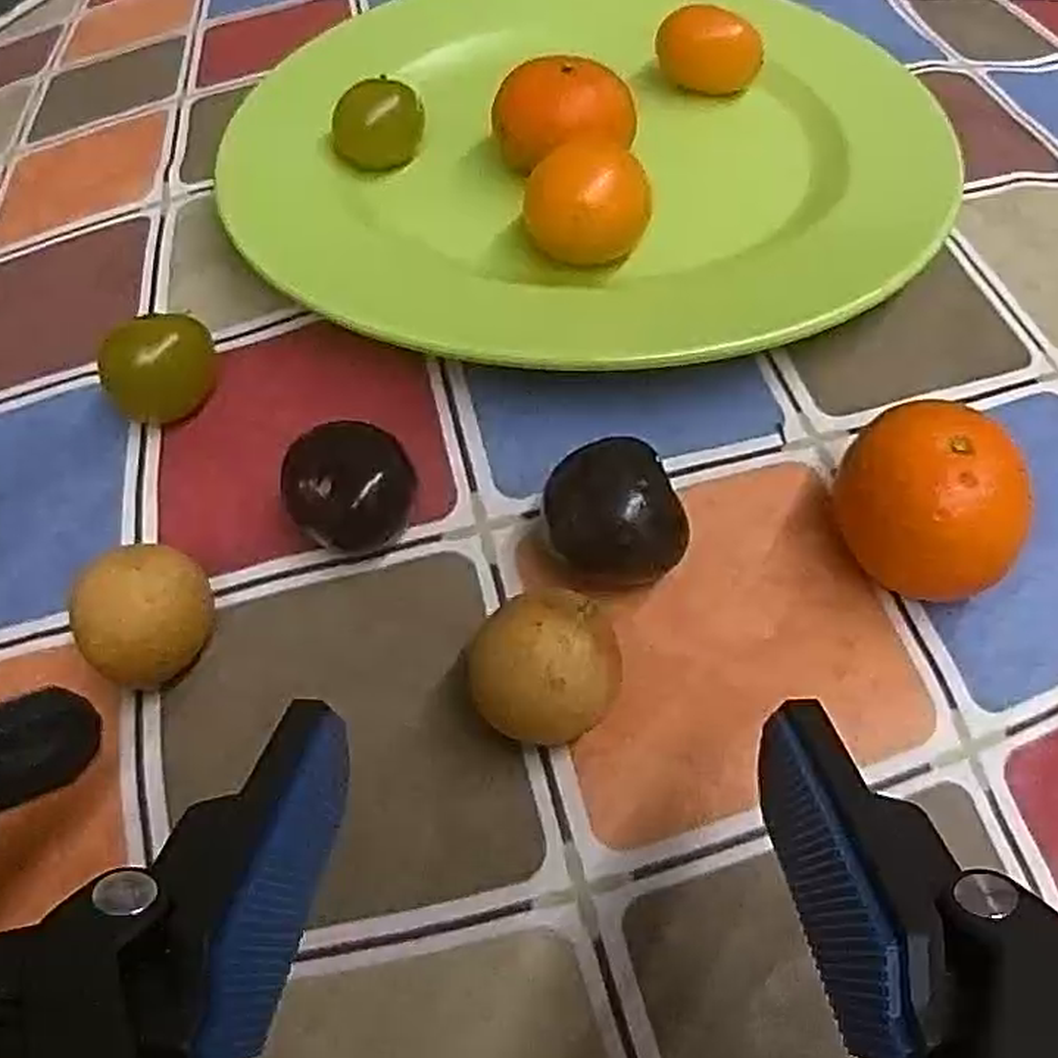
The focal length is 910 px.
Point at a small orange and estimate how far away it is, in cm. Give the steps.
Position in the image: (584, 199)
Edges: (524, 201), (651, 201)
Size in pixels = 651 - 524 = 127 px
Actual size ≈ 3.1 cm
Distance from the camera = focal length × actual size / size in pixels = 910 × 3.1 / 127 = 22.2 cm
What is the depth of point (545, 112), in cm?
23.2
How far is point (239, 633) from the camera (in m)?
0.173
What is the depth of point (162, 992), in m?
0.067
